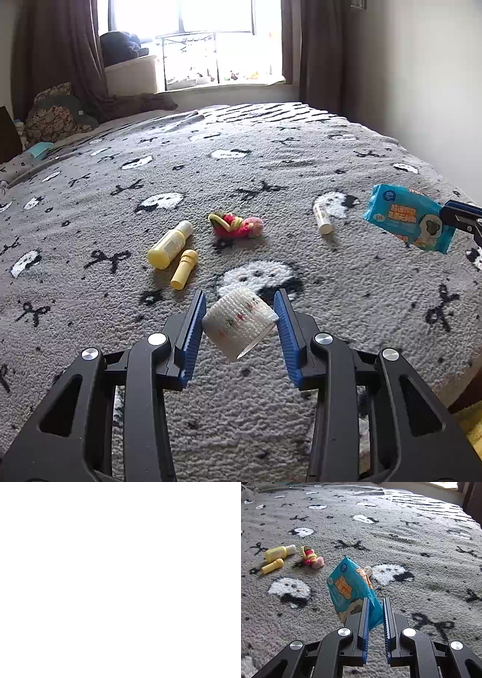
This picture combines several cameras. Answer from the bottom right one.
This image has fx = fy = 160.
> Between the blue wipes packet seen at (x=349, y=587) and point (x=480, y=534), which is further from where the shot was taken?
Point (x=480, y=534).
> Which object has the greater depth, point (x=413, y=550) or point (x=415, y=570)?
Point (x=413, y=550).
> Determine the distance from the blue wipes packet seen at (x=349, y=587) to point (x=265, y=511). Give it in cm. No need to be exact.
About 72 cm.
